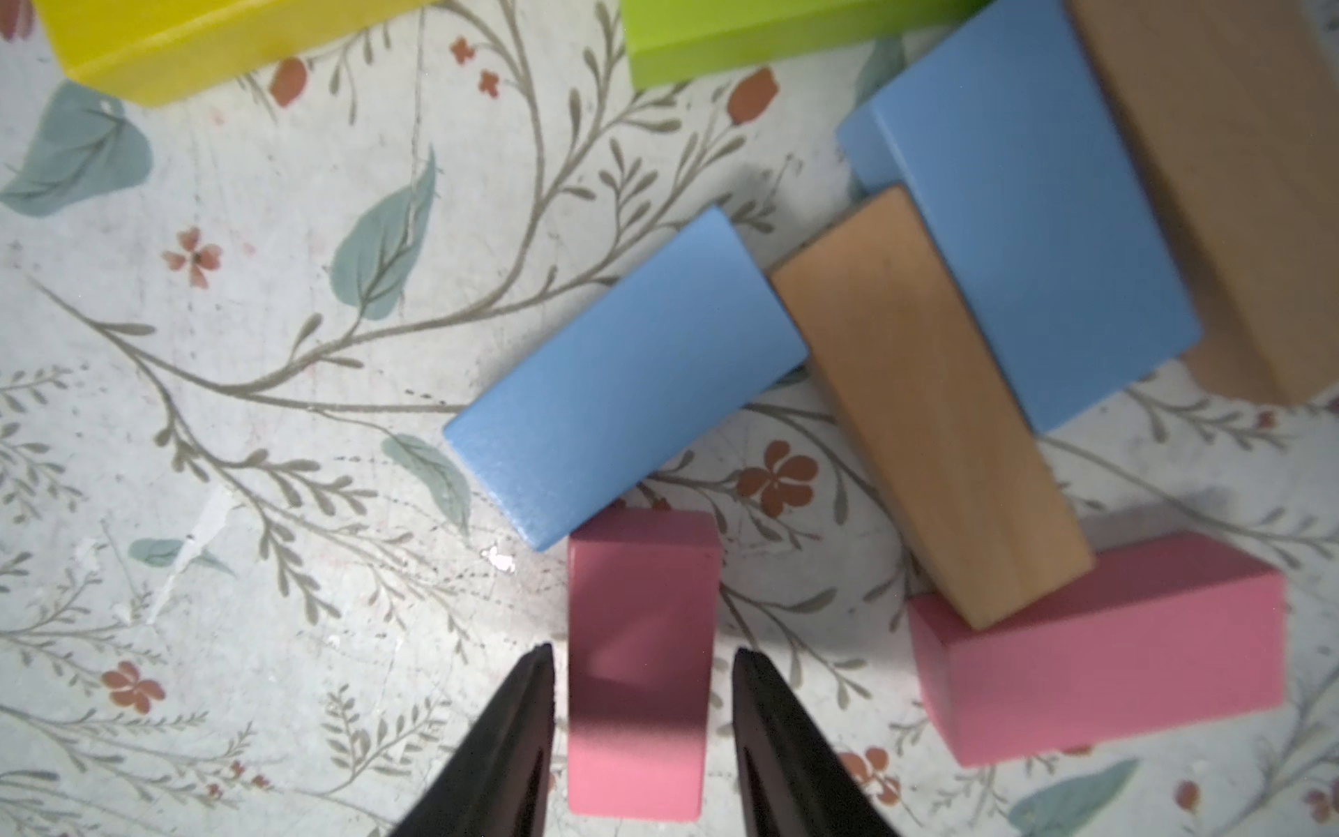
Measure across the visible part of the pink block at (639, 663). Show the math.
Actual size ~ 2.8 cm
Opposite edges: (570, 661), (710, 667)
Size in the image = sqrt((710 - 570)**2 + (667 - 661)**2) = 140 px
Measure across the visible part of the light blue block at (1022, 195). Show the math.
Actual size ~ 6.0 cm
Opposite edges: (935, 48), (1132, 381)
Size in the image = sqrt((1132 - 935)**2 + (381 - 48)**2) = 387 px
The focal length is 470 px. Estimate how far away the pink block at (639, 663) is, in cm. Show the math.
Distance = focal length * actual size / size in the image = 470 * 2.8 / 140 = 9.4 cm
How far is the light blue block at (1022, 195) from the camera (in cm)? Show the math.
Distance = focal length * actual size / size in the image = 470 * 6.0 / 387 = 7.3 cm
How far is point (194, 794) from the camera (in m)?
0.122
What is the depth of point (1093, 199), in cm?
7.3
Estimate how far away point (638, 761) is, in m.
0.098
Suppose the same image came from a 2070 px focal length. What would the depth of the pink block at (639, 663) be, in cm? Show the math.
Distance = focal length * actual size / size in the image = 2070 * 2.8 / 140 = 41.4 cm
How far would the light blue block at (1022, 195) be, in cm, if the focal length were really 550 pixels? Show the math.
Distance = focal length * actual size / size in the image = 550 * 6.0 / 387 = 8.5 cm
